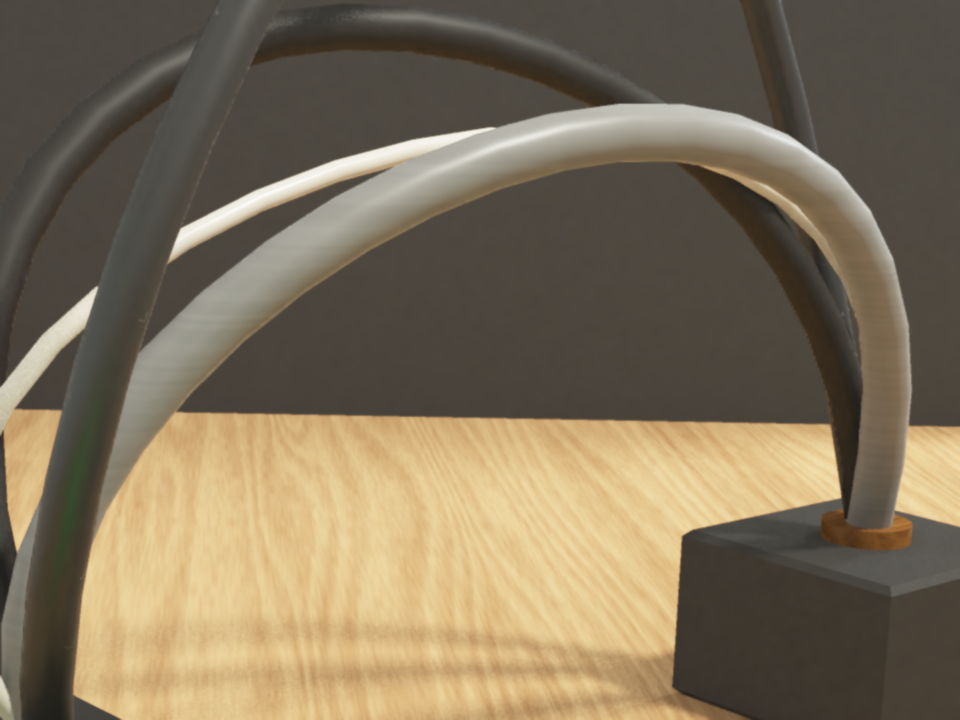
Between the point at 545,636 and the point at 855,99, the one that comes first in depth is the point at 545,636.
The range from the camera to the point at 801,299 is 55 centimeters.
From the lens, the point at 192,326 is about 41 centimeters away.
As far as I can tell, the point at 766,500 is 83 centimeters from the camera.
From where the picture was taken, the point at 906,530 is about 58 centimeters away.
The depth of the point at 175,201 is 36 centimeters.
In the real scene, the point at 545,636 and the point at 855,99 are separated by 40 centimeters, point to point.
